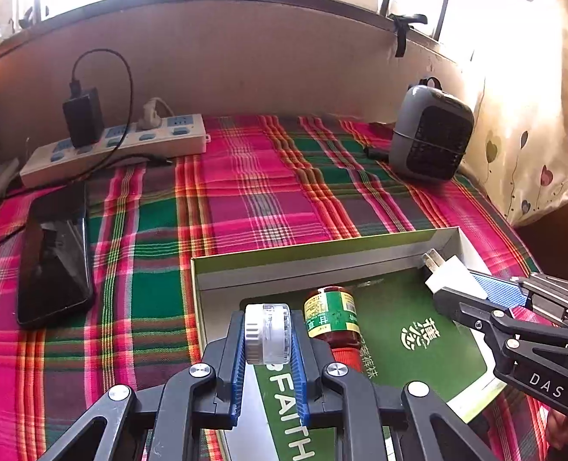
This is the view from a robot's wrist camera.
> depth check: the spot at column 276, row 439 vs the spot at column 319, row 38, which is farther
the spot at column 319, row 38
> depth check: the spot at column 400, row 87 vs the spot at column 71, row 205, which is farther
the spot at column 400, row 87
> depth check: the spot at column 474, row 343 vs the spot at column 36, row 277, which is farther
the spot at column 474, row 343
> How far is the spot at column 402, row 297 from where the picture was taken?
roughly 7.6 inches
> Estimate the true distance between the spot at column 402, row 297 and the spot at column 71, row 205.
roughly 12.2 inches
